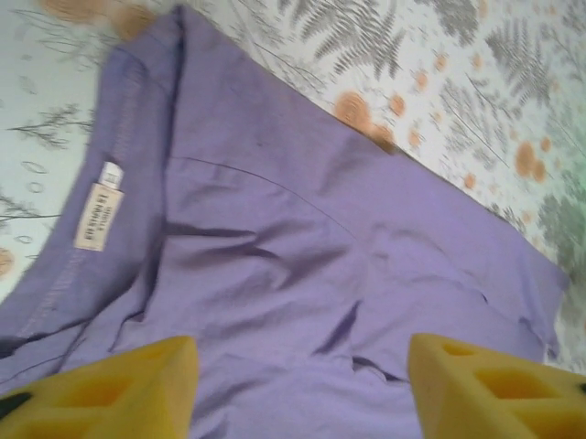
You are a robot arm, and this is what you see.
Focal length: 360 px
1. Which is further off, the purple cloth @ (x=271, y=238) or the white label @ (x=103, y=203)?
The farther one is the purple cloth.
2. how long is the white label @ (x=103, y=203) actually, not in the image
It's 40 millimetres long.
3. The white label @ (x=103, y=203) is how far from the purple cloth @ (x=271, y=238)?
I get 121 millimetres.
